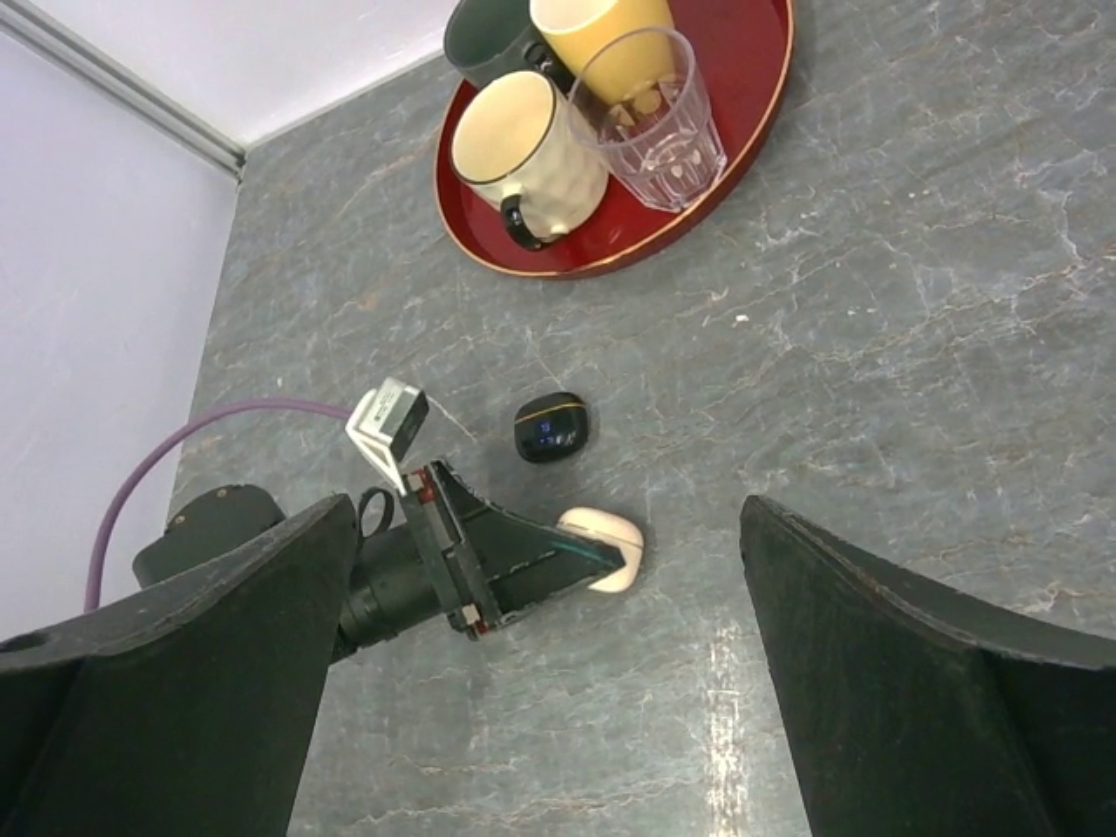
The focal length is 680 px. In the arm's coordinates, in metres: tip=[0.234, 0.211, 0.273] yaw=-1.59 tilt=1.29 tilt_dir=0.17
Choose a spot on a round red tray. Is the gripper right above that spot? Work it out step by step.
Round red tray: at (755, 88)
Going straight down, the gripper lands at: (814, 609)
Offset right in the image ≈ 0.011 m, after correcting for the viewing angle (in raw pixels, the point is left of the landing spot)
Offset up in the image ≈ 0.340 m
Image right, in the arm's axes = (cos(yaw), sin(yaw)) = (cos(-1.59), sin(-1.59)) = (-0.019, -1.000)
Image up, in the arm's axes = (-sin(yaw), cos(yaw)) = (1.000, -0.019)
Move = offset right * image right + offset up * image up = 0.011 * (-0.019, -1.000) + 0.340 * (1.000, -0.019) = (0.340, -0.017) m
New position = tip + move = (0.234, 0.211) + (0.340, -0.017) = (0.574, 0.194) m
Length of the move = sqrt(0.340^2 + (-0.017)^2) = 0.340 m
Lined up (within 0.02 m)? 0.340 >= 0.02, so no
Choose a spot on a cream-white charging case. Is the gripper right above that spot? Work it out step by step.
Cream-white charging case: at (628, 548)
Going straight down, the gripper lands at: (814, 609)
Offset right in the image ≈ -0.096 m
Offset up in the image ≈ 0.039 m
Image right, in the arm's axes = (cos(yaw), sin(yaw)) = (cos(-1.59), sin(-1.59)) = (-0.019, -1.000)
Image up, in the arm's axes = (-sin(yaw), cos(yaw)) = (1.000, -0.019)
Move = offset right * image right + offset up * image up = -0.096 * (-0.019, -1.000) + 0.039 * (1.000, -0.019) = (0.041, 0.095) m
New position = tip + move = (0.234, 0.211) + (0.041, 0.095) = (0.275, 0.306) m
Length of the move = sqrt(0.041^2 + 0.095^2) = 0.103 m
Lined up (within 0.02 m)? 0.103 >= 0.02, so no
